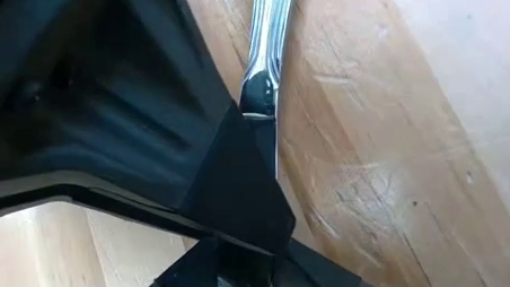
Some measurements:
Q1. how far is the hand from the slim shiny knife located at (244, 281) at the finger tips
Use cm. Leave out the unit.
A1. 1

